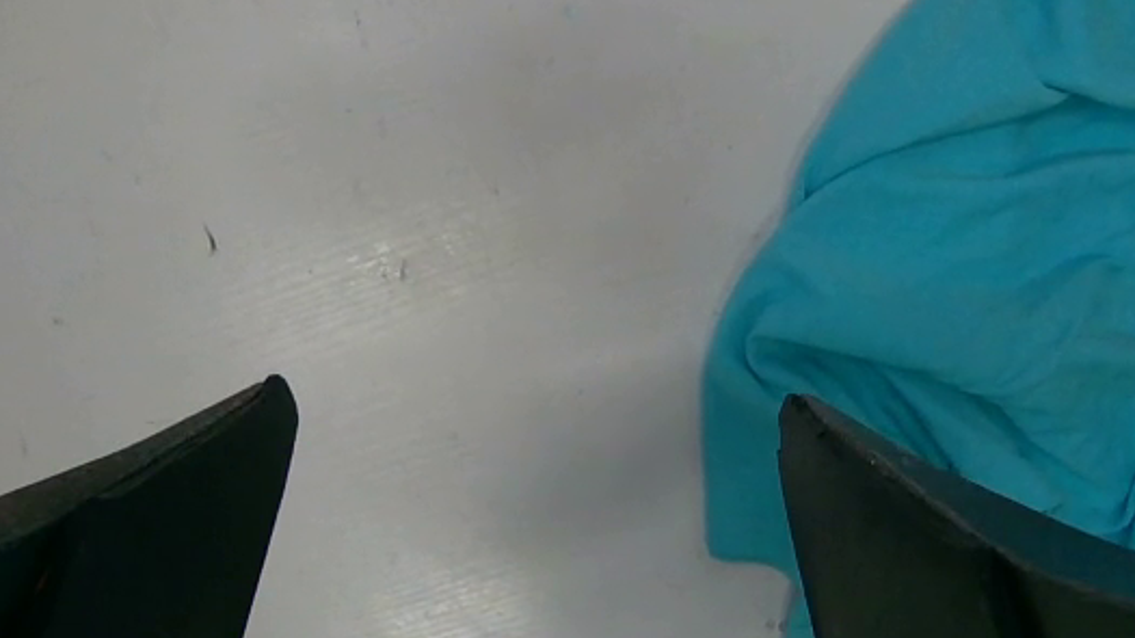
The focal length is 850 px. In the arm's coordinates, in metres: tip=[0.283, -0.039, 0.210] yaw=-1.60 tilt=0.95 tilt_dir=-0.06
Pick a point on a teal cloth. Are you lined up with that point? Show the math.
Teal cloth: at (1010, 269)
Going straight down, the gripper lands at: (537, 383)
Offset right in the image ≈ 0.198 m
Offset up in the image ≈ 0.050 m
Image right, in the arm's axes = (cos(yaw), sin(yaw)) = (cos(-1.60), sin(-1.60)) = (-0.029, -1.000)
Image up, in the arm's axes = (-sin(yaw), cos(yaw)) = (1.000, -0.029)
Move = offset right · image right + offset up · image up = 0.198 · (-0.029, -1.000) + 0.050 · (1.000, -0.029) = (0.044, -0.199) m
Goal = tip + move = (0.283, -0.039) + (0.044, -0.199) = (0.327, -0.238) m
Length of the move = √(0.044² + (-0.199)²) = 0.204 m
Lined up (within 0.02 m)? 0.204 ≥ 0.02, so no
